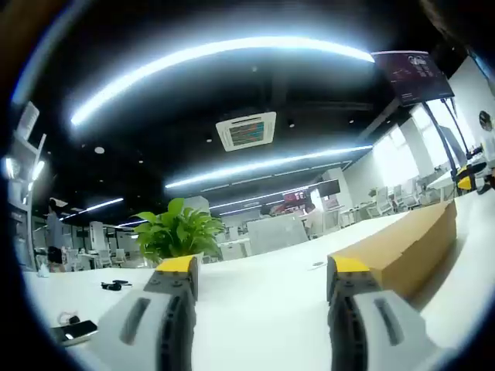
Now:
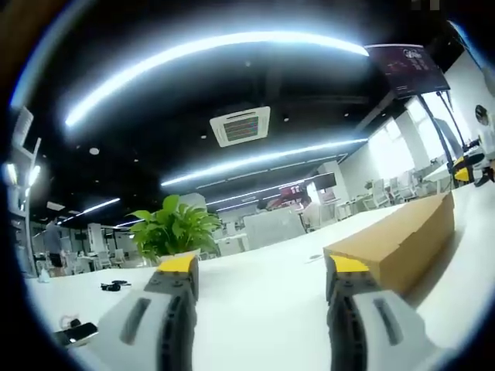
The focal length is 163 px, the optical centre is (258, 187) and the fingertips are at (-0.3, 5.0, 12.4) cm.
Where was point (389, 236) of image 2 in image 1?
[392, 245]
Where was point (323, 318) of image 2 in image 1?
[324, 320]
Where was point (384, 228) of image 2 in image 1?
[387, 236]
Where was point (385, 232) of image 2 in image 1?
[388, 240]
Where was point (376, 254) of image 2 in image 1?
[379, 262]
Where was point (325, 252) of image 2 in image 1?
[328, 257]
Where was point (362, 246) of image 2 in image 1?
[365, 254]
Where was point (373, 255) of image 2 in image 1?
[376, 263]
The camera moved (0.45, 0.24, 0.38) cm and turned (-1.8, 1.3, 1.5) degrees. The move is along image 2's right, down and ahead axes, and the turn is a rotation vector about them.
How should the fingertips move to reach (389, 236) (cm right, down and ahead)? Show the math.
In image 1: (392, 245)
Lens distortion: too large to triangulate
Depth ~ 17.5 cm
Right of the camera ~ 19.3 cm
Down from the camera ~ 7.3 cm
From the fingertips = (right, down, depth) - fingertips = (19.3, 7.3, 17.5) - (-0.3, 5.0, 12.4) = (19.6, 2.3, 5.1) cm
Between the fingers? no
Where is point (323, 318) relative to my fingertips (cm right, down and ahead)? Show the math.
In image 1: (324, 320)
Lens distortion: too large to triangulate
Depth ~ 17.2 cm
Right of the camera ~ 9.8 cm
Down from the camera ~ 19.7 cm
From the fingertips = (right, down, depth) - fingertips = (9.8, 19.7, 17.2) - (-0.3, 5.0, 12.4) = (10.1, 14.7, 4.8) cm
Between the fingers? no
